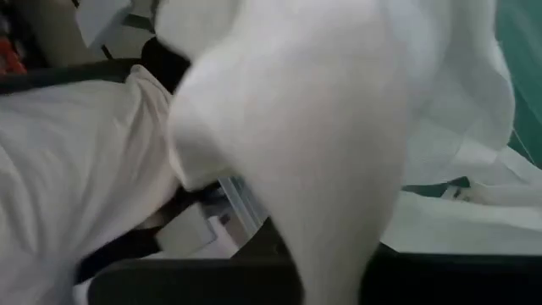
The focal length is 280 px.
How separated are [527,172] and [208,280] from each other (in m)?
0.26

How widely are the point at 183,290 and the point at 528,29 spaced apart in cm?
25.4

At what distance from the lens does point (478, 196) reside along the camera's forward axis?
0.718 ft

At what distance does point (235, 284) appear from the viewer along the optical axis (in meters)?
0.04

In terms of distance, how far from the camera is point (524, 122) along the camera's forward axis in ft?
0.64

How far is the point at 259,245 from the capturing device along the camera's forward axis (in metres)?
0.06

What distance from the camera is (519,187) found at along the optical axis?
0.21m

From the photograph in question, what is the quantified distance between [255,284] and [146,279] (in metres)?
0.01

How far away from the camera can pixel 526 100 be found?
0.631 feet

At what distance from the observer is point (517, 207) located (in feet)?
0.69

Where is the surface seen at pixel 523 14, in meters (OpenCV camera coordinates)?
(0.166, -0.092, 0.183)

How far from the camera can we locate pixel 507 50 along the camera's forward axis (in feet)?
0.63

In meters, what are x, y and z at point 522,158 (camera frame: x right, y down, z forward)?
(0.182, 0.004, 0.201)

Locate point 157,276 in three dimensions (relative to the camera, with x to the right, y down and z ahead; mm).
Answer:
(-15, 16, 36)

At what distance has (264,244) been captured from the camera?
2.52 inches
